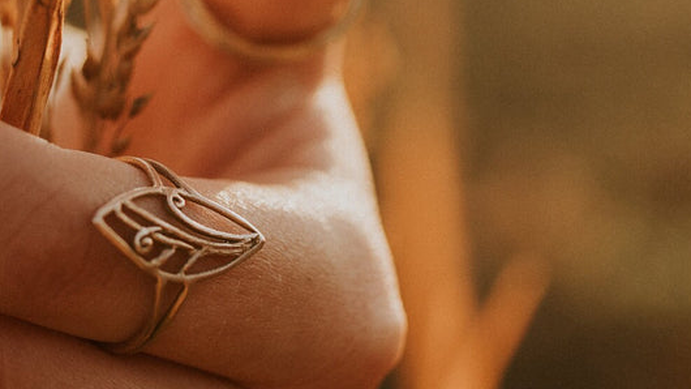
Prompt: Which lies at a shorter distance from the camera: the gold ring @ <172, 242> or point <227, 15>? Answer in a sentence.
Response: The closer one is the gold ring @ <172, 242>.

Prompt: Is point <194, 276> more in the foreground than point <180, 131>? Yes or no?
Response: Yes.

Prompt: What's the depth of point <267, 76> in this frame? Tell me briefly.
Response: Around 8.4 in.

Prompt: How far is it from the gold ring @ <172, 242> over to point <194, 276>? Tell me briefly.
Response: Best guess: 0.2 in.

